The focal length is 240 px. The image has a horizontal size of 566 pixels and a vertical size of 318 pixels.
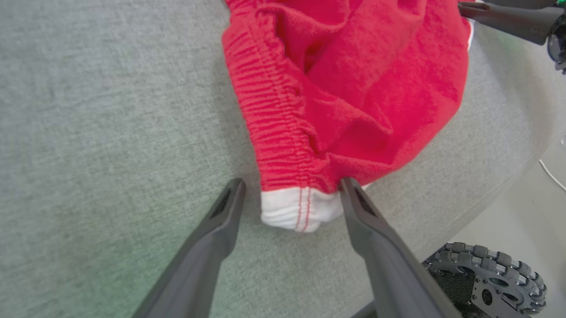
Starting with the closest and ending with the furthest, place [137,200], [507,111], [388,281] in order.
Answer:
[388,281] < [137,200] < [507,111]

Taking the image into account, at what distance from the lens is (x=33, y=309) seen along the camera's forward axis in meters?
0.068

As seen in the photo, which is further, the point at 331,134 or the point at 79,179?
the point at 331,134

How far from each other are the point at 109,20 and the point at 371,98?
0.126m

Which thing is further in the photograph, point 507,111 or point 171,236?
point 507,111

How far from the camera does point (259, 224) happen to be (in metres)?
0.100

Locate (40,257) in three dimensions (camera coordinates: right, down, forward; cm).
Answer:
(-7.5, 3.1, 7.2)

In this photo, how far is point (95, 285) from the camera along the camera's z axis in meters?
0.075

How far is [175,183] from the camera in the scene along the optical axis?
8.9 centimetres

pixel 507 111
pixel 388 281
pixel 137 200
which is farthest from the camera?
pixel 507 111

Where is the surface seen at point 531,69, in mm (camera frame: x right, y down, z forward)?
(266, -95, 236)

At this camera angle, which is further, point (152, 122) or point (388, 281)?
point (152, 122)

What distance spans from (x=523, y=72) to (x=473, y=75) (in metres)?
0.102

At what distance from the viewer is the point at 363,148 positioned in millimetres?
118

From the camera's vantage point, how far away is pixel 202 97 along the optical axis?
10.0 centimetres

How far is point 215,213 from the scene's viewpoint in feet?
0.269

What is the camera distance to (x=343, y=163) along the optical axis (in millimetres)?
105

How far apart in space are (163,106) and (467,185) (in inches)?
7.68

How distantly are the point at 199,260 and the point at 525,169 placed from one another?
0.878 feet

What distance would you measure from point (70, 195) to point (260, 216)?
66 mm

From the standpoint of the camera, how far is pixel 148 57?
0.096 m

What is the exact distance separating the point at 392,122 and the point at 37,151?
153 mm

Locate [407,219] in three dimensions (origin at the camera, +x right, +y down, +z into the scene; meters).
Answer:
(0.074, 0.036, 0.142)
